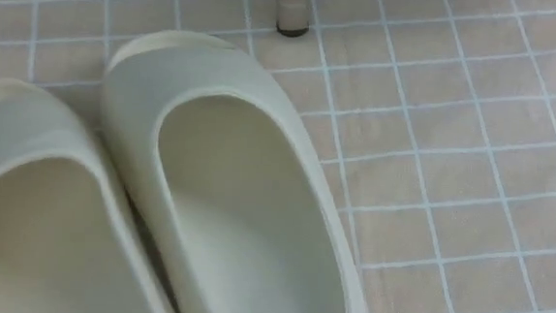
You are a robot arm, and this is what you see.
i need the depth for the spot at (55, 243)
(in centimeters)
About 48.7 centimeters.
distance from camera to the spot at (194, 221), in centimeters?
Looks like 49.5 centimeters.
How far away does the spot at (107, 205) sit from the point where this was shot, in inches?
Close to 18.2 inches.
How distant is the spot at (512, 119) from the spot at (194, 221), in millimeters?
About 221 millimeters apart.
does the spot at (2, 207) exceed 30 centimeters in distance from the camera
Yes.
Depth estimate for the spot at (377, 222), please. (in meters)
The depth is 0.518 meters.
